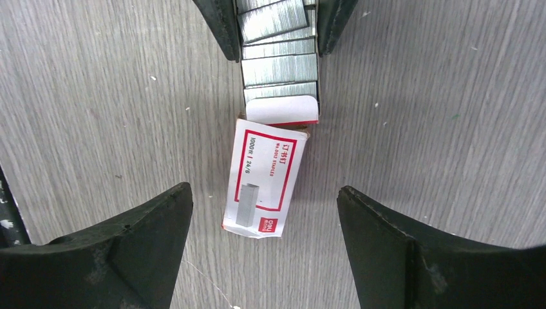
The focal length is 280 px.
Prompt: the camera and the point at <138, 123> less than 40 centimetres apart? Reply YES or NO.
Response: YES

Prompt: Would you say the point at <290, 293> sits under 10 centimetres away from the camera? Reply YES or NO.
Response: NO

Prompt: Could you work out the distance between the point at <138, 123> and the point at <290, 293> in centimetres? Leave out the unit.
Response: 15.7

Prompt: Which is further into the scene, the point at <407, 289> or the point at <370, 241>?
Response: point at <370, 241>

Prompt: Distance from the point at <144, 275> to the point at <407, 289> in centimetres? Leave out the unit.
Response: 8.2

Prompt: How far does the camera sit from the point at <331, 270> in centimetres? Leave out the unit.
Response: 19.4

Prompt: Depth to the point at <144, 275>, please. Measure in centimetres. Leave out the unit.
Response: 9.3

